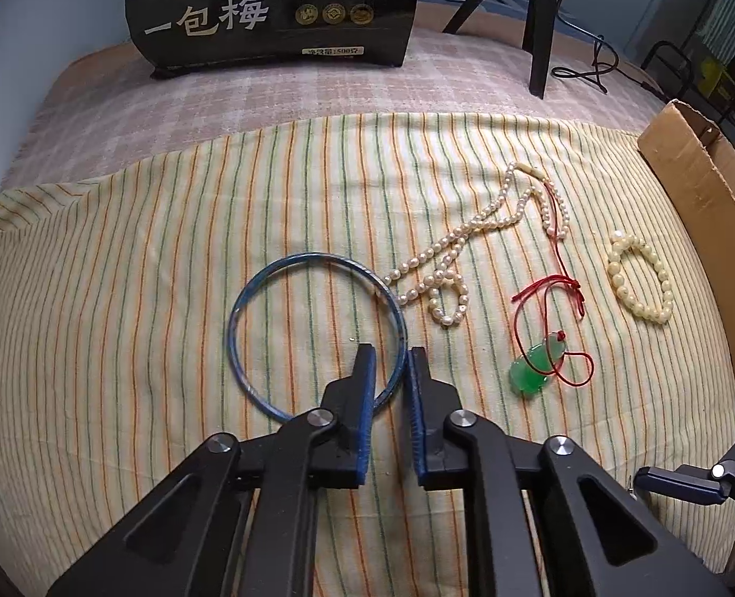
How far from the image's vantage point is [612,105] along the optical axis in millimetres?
225

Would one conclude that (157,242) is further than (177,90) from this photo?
No

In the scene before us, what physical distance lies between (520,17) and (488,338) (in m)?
0.589

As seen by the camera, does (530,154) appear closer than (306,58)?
Yes

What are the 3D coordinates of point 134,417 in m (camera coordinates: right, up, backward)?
(-0.098, -0.052, -0.103)

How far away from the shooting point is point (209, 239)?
0.440 ft

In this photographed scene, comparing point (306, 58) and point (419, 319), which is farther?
point (306, 58)

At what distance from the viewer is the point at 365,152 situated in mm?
158

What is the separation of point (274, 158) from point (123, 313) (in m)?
0.109

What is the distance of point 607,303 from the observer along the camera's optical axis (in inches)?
5.36

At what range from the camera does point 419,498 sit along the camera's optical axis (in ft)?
0.340

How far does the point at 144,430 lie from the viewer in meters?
0.102

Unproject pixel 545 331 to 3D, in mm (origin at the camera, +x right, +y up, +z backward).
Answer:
(79, -16, -129)

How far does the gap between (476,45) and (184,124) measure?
0.909ft

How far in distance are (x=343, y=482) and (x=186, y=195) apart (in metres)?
0.149

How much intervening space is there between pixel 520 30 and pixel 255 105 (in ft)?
1.213

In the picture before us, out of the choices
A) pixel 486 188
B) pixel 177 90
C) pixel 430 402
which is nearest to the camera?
pixel 430 402

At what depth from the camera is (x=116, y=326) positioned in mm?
115

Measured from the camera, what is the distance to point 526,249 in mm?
144

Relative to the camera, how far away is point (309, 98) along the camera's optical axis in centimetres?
17.6

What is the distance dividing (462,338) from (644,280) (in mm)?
133

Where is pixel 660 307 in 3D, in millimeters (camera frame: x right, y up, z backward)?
(178, -10, -137)

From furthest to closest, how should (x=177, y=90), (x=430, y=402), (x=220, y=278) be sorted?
(x=177, y=90) → (x=220, y=278) → (x=430, y=402)
